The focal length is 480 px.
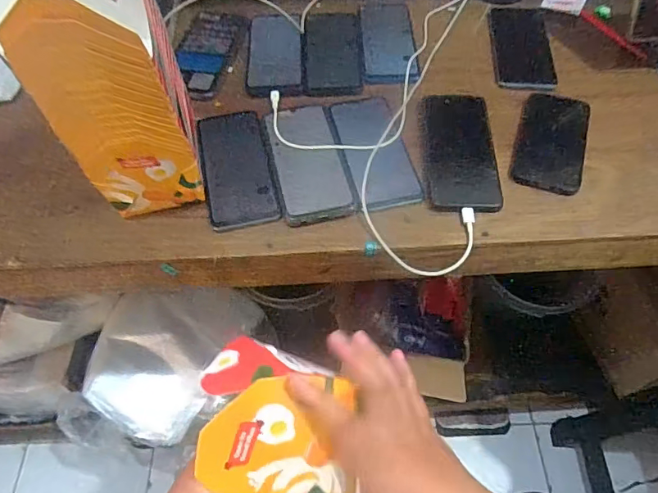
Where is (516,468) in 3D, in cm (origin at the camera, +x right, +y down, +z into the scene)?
(41.6, 49.2, 106.4)

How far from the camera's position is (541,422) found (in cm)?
107.7

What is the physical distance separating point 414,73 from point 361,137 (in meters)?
0.132

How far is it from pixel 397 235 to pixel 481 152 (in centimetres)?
14.9

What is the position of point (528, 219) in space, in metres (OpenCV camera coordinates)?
(0.212, -0.028, 0.506)

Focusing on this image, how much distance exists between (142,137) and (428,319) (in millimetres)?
606

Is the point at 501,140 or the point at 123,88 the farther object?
the point at 501,140

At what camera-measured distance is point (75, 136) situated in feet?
1.340

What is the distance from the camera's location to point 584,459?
996 mm

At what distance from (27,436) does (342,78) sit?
1007 mm

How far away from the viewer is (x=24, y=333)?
825 millimetres

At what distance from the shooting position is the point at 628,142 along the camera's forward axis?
546 millimetres

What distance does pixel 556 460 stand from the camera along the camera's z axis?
1.042 m

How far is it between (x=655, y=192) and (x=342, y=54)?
405 millimetres

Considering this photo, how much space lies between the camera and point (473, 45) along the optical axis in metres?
0.634

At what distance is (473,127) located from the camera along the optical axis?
1.830 feet

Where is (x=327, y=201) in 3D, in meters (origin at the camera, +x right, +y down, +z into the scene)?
(-0.002, -0.049, 0.516)

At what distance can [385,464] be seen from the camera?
1.046 feet

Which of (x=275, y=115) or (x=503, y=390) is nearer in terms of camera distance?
(x=275, y=115)

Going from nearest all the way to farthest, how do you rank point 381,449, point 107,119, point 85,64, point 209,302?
point 381,449, point 85,64, point 107,119, point 209,302

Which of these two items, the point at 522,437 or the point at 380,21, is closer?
the point at 380,21

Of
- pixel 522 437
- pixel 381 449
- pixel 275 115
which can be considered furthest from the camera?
pixel 522 437

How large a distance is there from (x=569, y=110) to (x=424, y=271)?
27.2 cm
